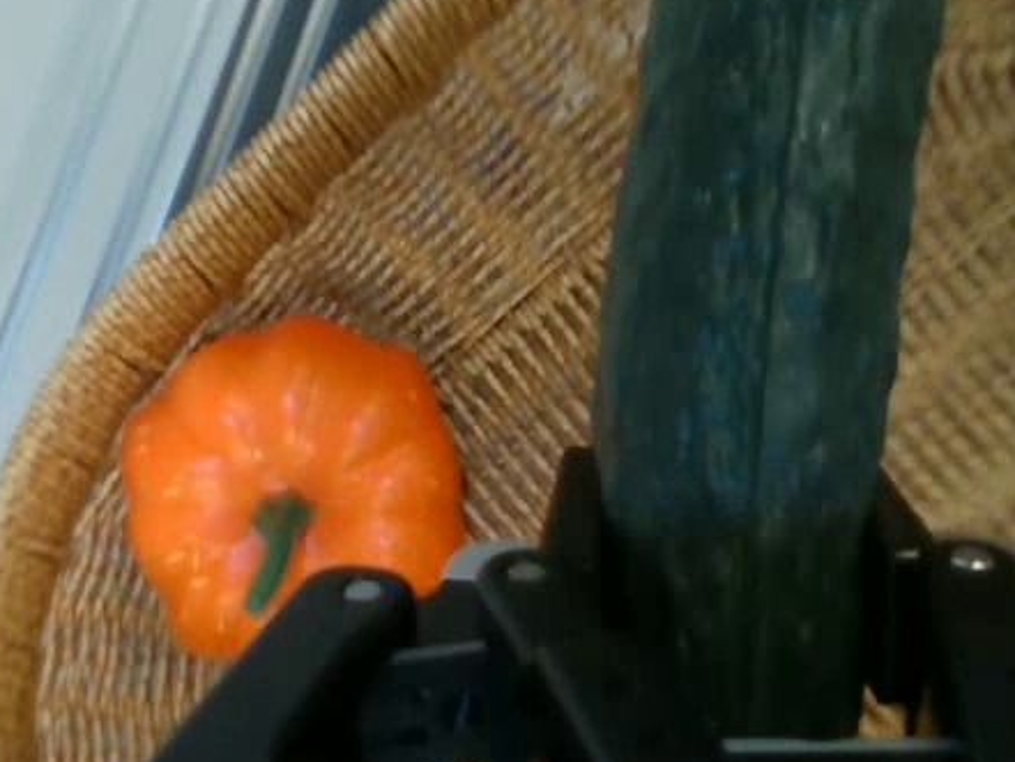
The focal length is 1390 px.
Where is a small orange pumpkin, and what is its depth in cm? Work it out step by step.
Pixel: (293, 475)
Edge pixels: (127, 530), (446, 424)
Size in pixels = sqrt((446 - 127)^2 + (530 - 424)^2) = 336 px
Actual size ≈ 7.6 cm
Distance from the camera = focal length * actual size / size in pixels = 1390 * 7.6 / 336 = 31.4 cm
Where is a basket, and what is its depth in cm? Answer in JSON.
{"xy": [523, 141], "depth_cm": 33.9}
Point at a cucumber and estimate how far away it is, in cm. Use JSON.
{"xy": [788, 185], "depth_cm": 13.9}
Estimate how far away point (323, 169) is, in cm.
32.5
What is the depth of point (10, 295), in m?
0.463
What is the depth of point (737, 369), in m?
0.141
